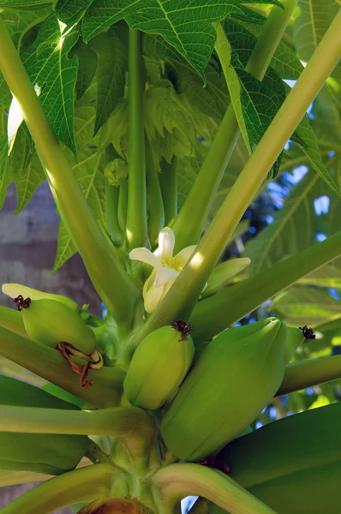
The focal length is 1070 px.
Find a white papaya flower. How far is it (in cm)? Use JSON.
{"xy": [161, 267], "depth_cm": 71.3}
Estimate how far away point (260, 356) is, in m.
0.634
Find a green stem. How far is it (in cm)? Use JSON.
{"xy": [135, 147], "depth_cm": 79.1}
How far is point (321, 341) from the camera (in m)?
1.171
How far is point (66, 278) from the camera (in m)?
1.056
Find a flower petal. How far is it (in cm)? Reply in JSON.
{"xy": [146, 257], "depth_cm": 71.3}
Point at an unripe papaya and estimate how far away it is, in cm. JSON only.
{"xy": [226, 390], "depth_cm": 63.2}
